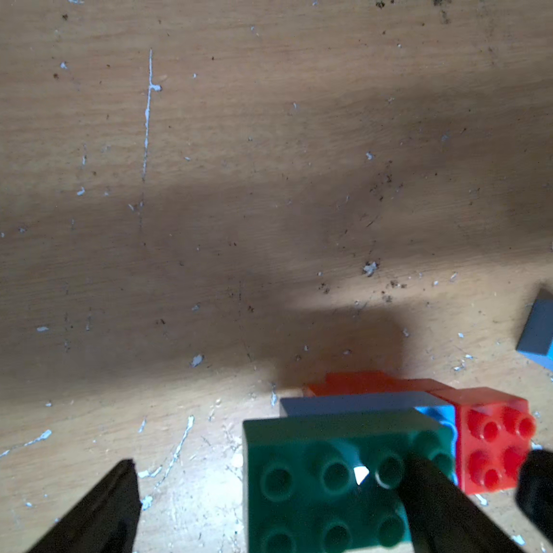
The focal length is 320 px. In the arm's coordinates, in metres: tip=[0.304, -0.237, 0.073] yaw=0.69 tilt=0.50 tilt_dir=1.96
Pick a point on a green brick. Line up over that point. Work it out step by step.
Green brick: pixel (310, 512)
Going straight down, the gripper lands at: (263, 473)
Offset right in the image ≈ 0.009 m
Offset up in the image ≈ -0.001 m
Image right, in the arm's axes = (cos(yaw), sin(yaw)) = (cos(0.69), sin(0.69)) = (0.771, 0.637)
Image up, in the arm's axes = (-sin(yaw), cos(yaw)) = (-0.637, 0.771)
Move = offset right × image right + offset up × image up = 0.009 × (0.771, 0.637) + (-0.001) × (-0.637, 0.771) = (0.008, 0.005) m
Target = tip + move = (0.304, -0.237) + (0.008, 0.005) = (0.312, -0.232) m
Length of the move = √(0.008² + 0.005²) = 0.009 m
Lined up to begin with (within 0.02 m)? 0.009 < 0.02, so yes
